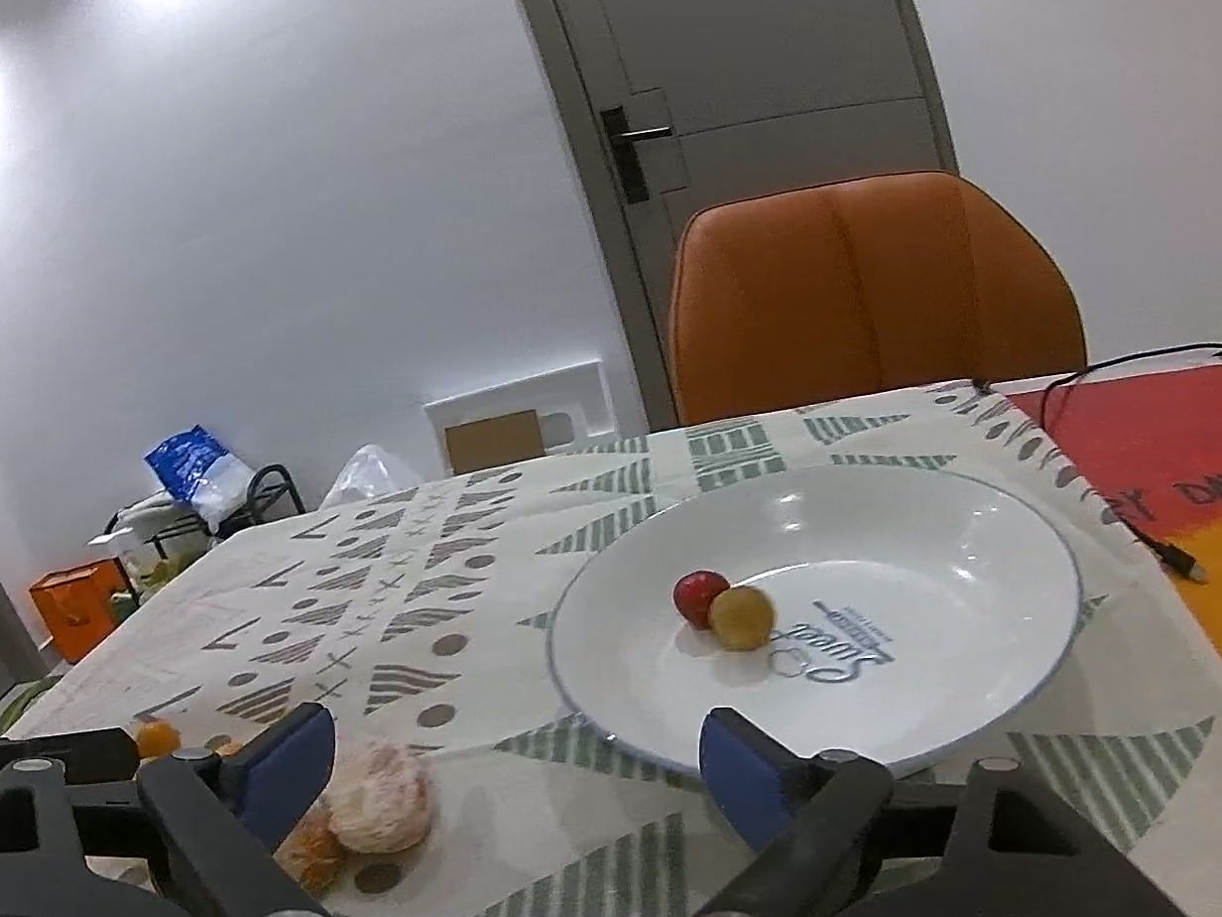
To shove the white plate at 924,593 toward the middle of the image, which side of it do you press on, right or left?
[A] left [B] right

B

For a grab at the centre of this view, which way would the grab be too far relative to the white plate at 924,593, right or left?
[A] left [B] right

A

